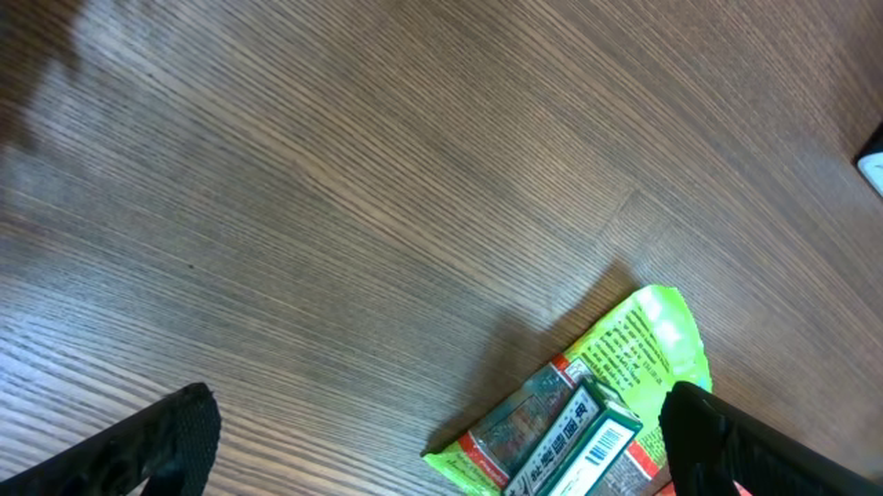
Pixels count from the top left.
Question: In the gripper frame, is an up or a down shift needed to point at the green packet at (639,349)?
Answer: Down

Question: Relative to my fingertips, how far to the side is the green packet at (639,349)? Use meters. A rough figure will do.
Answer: Right by 0.12 m

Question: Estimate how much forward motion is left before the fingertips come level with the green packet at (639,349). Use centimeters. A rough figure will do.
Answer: About 15 cm

